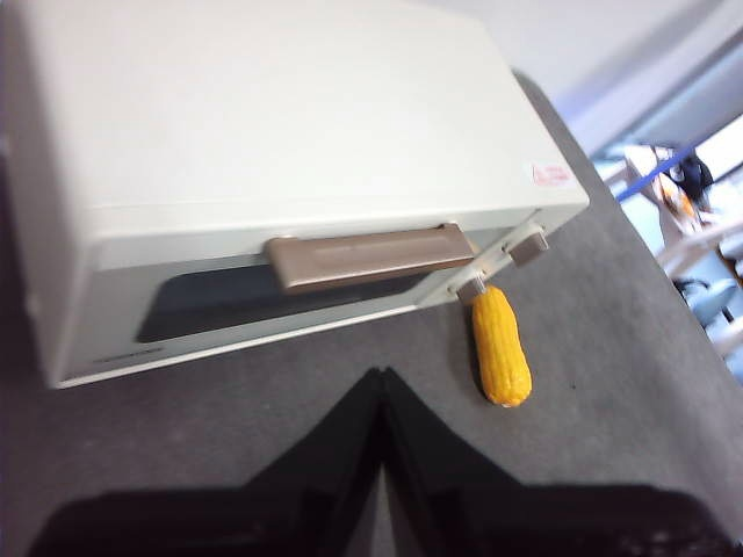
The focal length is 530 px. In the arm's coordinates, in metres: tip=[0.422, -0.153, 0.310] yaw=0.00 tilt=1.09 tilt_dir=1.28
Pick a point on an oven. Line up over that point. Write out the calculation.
Oven: pixel (290, 139)
Spot straight below the gripper: below the picture
Error right in the picture ≈ -0.013 m
Error up in the picture ≈ 0.179 m
Picture right, in the arm's axes = (cos(yaw), sin(yaw)) = (cos(0.00), sin(0.00)) = (1.000, 0.000)
Picture up, in the arm's axes = (-sin(yaw), cos(yaw)) = (0.000, 1.000)
Move = error right × picture right + error up × picture up = -0.013 × (1.000, 0.000) + 0.179 × (0.000, 1.000) = (-0.013, 0.179) m
Target = tip + move = (0.422, -0.153) + (-0.013, 0.179) = (0.409, 0.026) m
Distance to move = √((-0.013)² + 0.179²) = 0.179 m
Lined up to begin with (within 0.02 m)? 0.179 ≥ 0.02, so no
